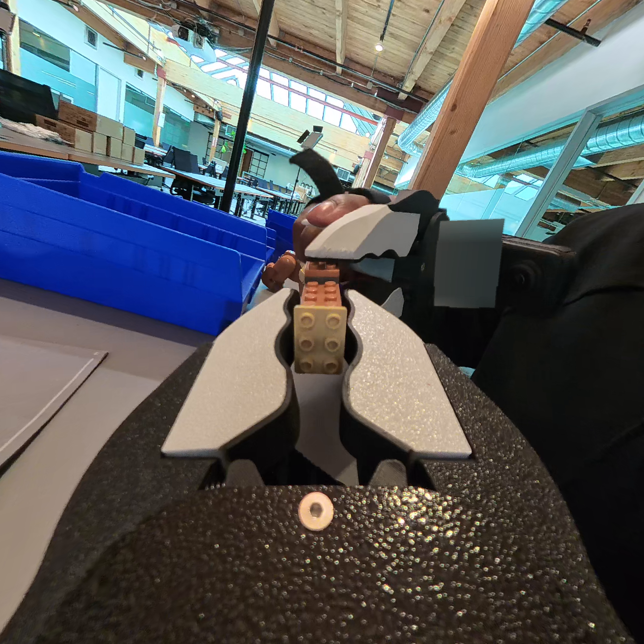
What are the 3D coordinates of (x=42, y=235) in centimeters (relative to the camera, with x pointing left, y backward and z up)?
(25.5, -25.5, 7.8)

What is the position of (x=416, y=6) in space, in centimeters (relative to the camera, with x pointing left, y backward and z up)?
(-112.5, -336.8, 377.7)

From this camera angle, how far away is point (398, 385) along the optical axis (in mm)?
79

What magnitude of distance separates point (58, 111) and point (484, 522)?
129.40 inches

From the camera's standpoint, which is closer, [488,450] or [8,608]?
[488,450]

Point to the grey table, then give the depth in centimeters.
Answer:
(92, 309), 28.3 centimeters

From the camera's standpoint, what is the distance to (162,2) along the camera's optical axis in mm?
4348

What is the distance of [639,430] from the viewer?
0.189 m

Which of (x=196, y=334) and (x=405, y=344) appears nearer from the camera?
(x=405, y=344)

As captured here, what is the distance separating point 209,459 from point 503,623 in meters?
0.055

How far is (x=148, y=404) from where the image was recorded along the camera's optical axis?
0.072m

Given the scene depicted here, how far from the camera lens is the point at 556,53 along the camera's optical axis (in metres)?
2.921

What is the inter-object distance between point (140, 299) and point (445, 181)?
1.723 metres

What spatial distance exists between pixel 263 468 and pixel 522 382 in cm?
29.4

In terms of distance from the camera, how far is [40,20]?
4.628 meters

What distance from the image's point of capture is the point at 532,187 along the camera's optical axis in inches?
155.40

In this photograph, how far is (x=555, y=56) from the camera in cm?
293.4

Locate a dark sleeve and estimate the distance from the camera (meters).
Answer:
[567,346], 0.249 meters

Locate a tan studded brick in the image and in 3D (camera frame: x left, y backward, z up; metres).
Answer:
(320, 340), at (0.001, -0.101, -0.007)

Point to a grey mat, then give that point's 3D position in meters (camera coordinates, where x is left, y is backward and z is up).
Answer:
[26,382], at (0.195, -0.185, -0.040)

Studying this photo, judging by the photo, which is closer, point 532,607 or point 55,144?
point 532,607
